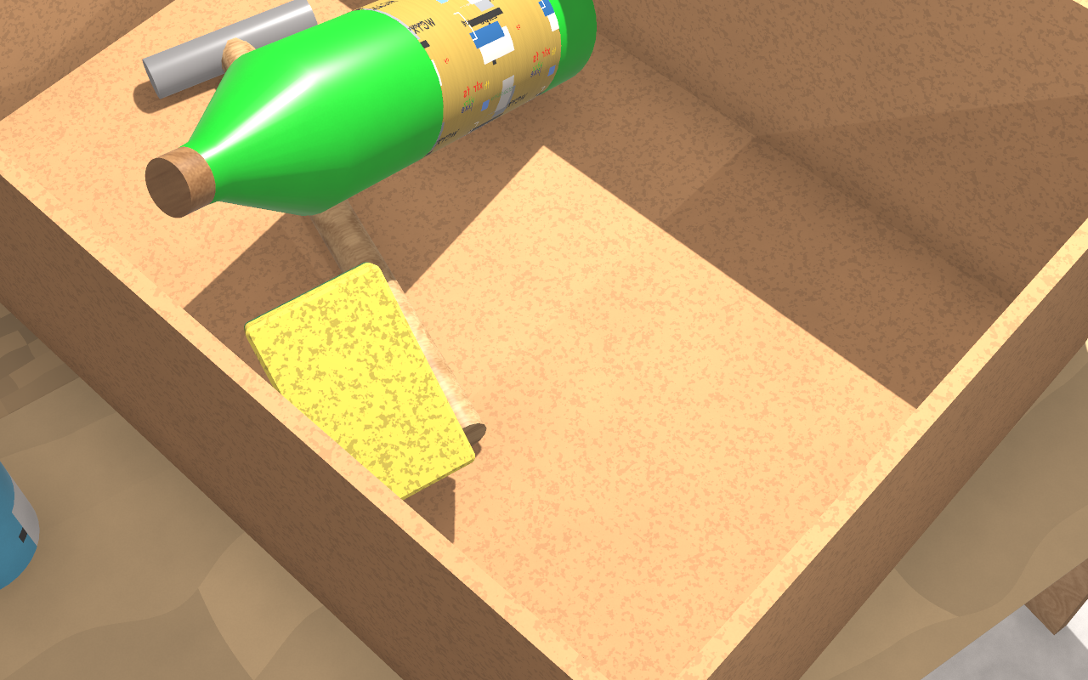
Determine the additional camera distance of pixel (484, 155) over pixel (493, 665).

33.2 cm

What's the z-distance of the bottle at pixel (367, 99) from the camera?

72.4 cm

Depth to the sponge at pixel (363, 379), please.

71.6 cm

